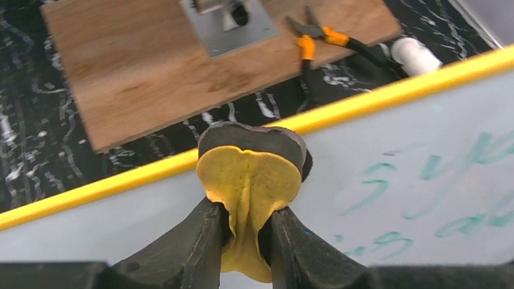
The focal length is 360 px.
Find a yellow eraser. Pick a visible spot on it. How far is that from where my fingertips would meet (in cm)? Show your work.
Where the fingertips would meet: pixel (243, 202), depth ≈ 14.9 cm
Yellow eraser: pixel (249, 174), depth ≈ 12.2 cm
Ahead = object depth − fingertip depth = 12.2 − 14.9 = -2.7 cm
Right of the fingertips ≈ 0.2 cm
Down from the fingertips ≈ -1.3 cm
Total distance = √(ahead² + right² + down²) = √((-2.7)² + 0.2² + (-1.3)²) = 3.0 cm
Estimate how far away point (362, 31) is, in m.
0.491
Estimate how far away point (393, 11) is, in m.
0.521
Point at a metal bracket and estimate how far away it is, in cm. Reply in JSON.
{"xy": [224, 8], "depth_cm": 42.9}
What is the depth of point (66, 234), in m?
0.162
